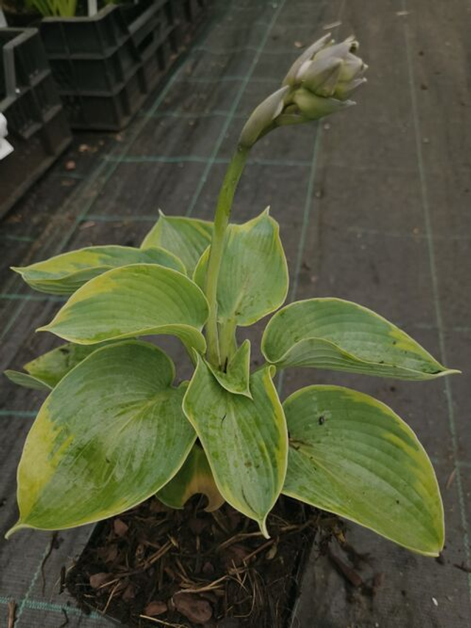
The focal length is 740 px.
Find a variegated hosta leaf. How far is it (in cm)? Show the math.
Position in the image: (103, 439)
Endpoints: (10, 533), (169, 358)
Apparent size = sqrt((169 - 10)**2 + (533 - 358)**2) = 236 px
Actual size ~ 19.3 cm
Depth = focal length * actual size / apparent size = 740 * 19.3 / 236 = 60.5 cm
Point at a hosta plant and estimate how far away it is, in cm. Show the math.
Position in the image: (221, 403)
Endpoints: (11, 532), (342, 300)
Apparent size = sqrt((342 - 11)**2 + (532 - 300)**2) = 404 px
Actual size ~ 33.8 cm
Depth = focal length * actual size / apparent size = 740 * 33.8 / 404 = 61.9 cm
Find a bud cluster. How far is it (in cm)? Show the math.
Position in the image: (310, 88)
Endpoints: (240, 143), (358, 47)
Apparent size = sqrt((358 - 240)**2 + (143 - 47)**2) = 152 px
Actual size ~ 10.5 cm
Depth = focal length * actual size / apparent size = 740 * 10.5 / 152 = 51.1 cm
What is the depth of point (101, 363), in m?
0.632
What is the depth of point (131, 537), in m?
0.720
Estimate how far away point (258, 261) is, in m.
0.739
